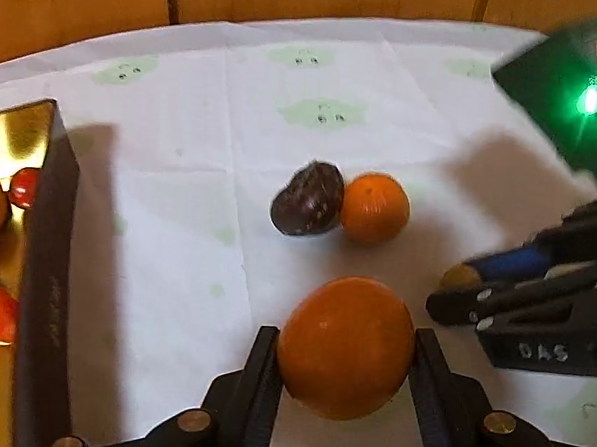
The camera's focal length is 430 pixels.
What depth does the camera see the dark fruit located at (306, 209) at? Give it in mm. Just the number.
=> 226
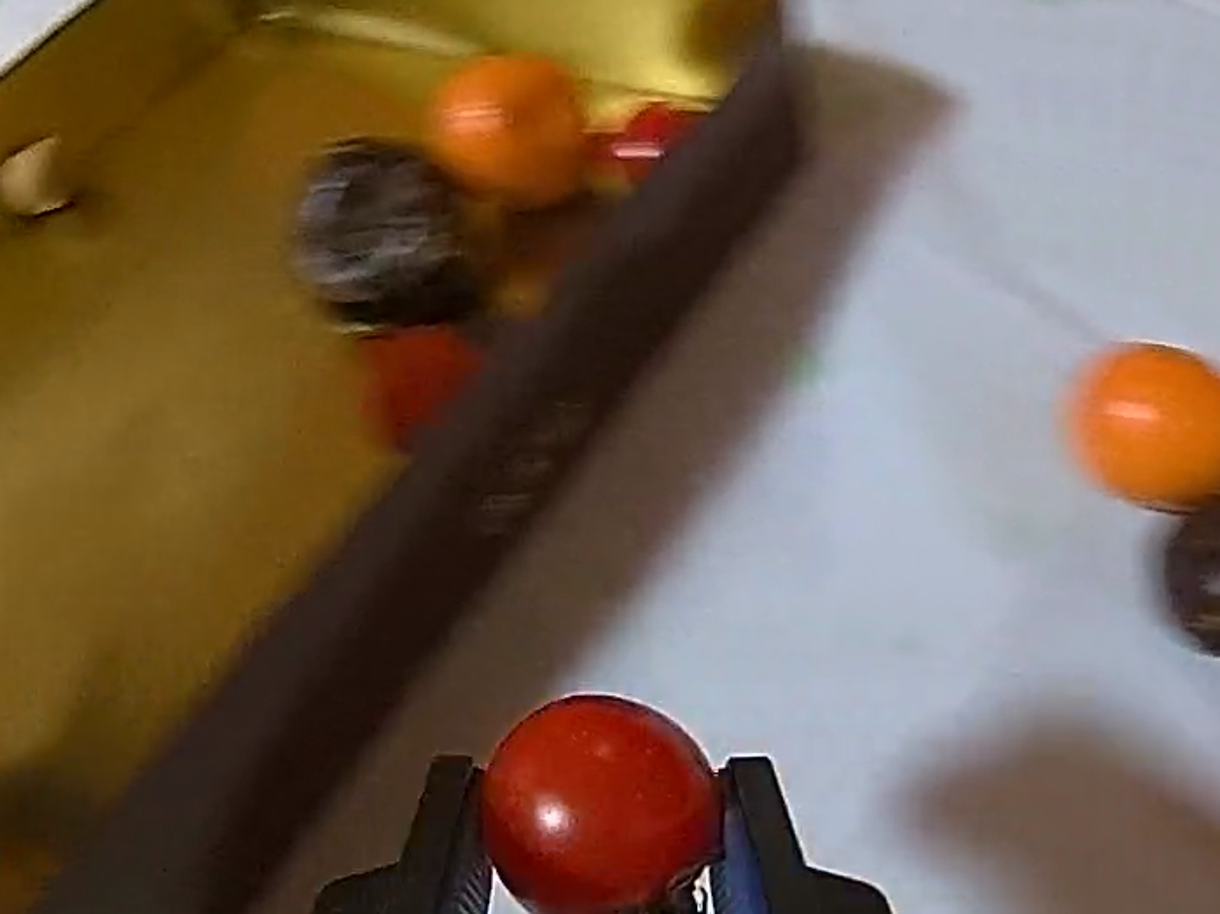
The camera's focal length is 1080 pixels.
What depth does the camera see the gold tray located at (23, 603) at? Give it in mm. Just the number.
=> 258
